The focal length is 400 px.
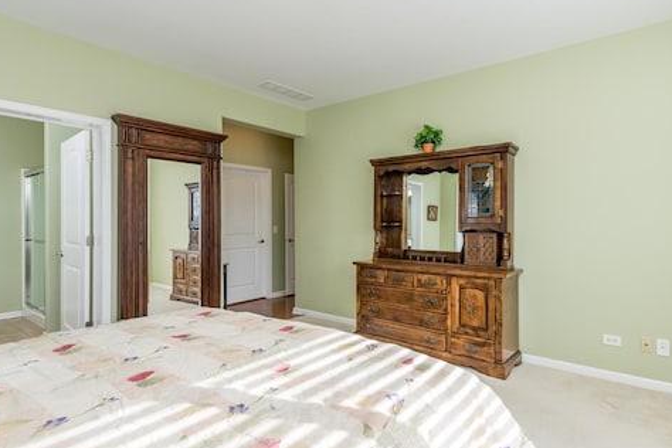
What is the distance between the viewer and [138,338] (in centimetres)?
189

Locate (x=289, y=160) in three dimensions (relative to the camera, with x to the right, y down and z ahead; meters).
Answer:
(-0.70, -1.01, 6.39)

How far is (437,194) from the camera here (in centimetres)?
363

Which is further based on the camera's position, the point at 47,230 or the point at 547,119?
the point at 47,230

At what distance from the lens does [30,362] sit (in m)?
1.61

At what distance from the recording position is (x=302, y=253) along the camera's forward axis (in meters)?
5.00

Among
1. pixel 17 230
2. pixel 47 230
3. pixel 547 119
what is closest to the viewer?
pixel 547 119

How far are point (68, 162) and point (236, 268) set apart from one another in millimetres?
2531

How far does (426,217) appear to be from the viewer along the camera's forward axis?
12.2ft

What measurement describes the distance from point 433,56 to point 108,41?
2.56 metres

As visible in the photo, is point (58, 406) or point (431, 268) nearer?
point (58, 406)

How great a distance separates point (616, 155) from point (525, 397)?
1.86m

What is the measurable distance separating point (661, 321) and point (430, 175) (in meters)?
2.09

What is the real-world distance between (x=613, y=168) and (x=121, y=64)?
397 cm

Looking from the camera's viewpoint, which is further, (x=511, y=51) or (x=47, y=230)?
(x=47, y=230)

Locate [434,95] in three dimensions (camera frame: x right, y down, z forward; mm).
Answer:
(968, -1247, 3777)

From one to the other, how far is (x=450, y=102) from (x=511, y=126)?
0.64 m

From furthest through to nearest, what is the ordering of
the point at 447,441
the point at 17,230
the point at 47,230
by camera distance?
the point at 17,230 > the point at 47,230 > the point at 447,441

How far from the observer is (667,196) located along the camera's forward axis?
101 inches

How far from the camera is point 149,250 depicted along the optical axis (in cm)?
351

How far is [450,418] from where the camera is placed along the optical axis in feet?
3.90

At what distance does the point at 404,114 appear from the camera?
4.01 metres

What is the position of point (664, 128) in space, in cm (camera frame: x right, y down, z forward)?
(227, -66, 256)
